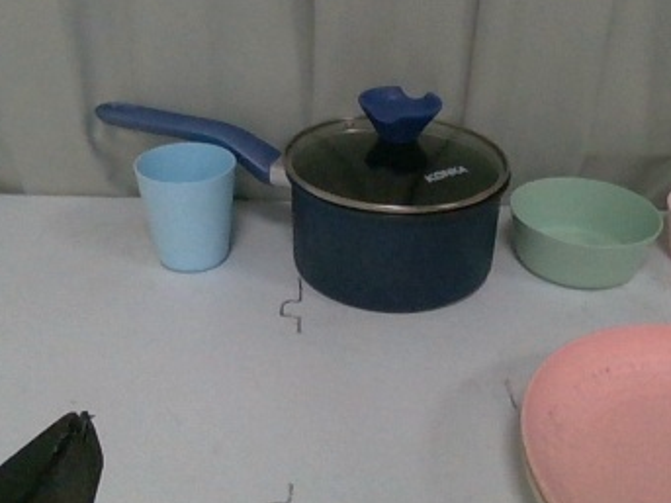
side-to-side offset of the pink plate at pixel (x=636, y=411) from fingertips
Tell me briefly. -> 17.6 cm to the right, approximately.
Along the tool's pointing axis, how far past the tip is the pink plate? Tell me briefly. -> About 28.1 cm.
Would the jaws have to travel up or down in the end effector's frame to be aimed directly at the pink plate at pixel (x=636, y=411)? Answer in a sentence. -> Move the gripper down.
